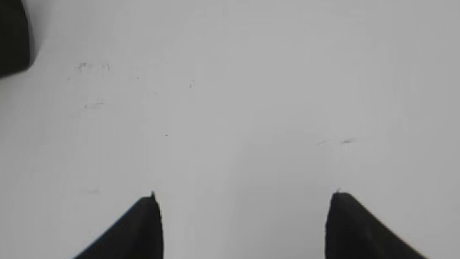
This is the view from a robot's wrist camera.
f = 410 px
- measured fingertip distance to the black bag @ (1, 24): 38.7 cm.
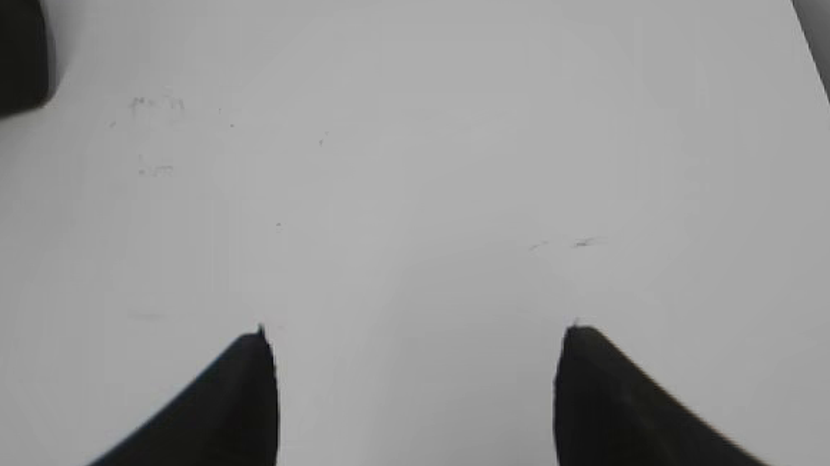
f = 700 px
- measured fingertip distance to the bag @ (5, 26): 39.0 cm.
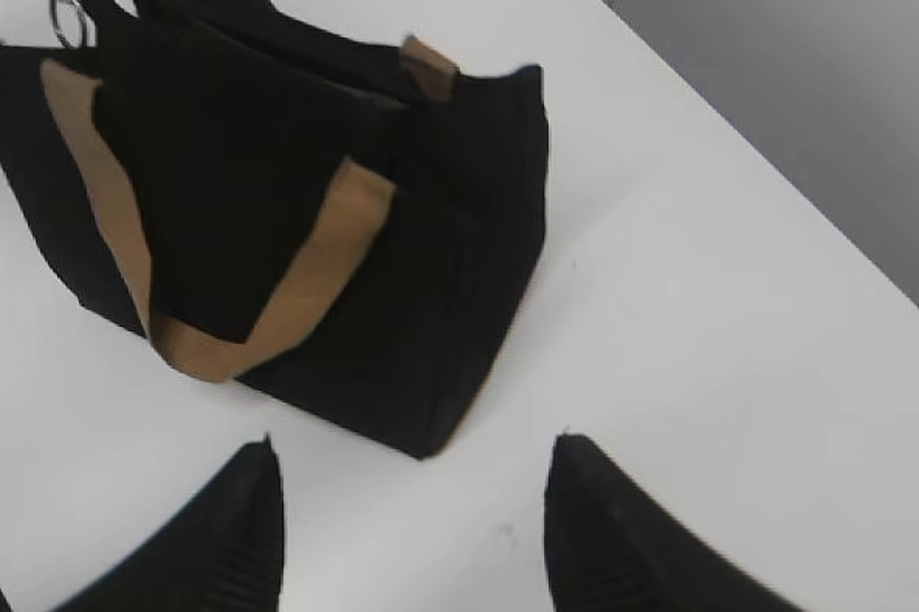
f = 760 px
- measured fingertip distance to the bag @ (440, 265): 23.1 cm.
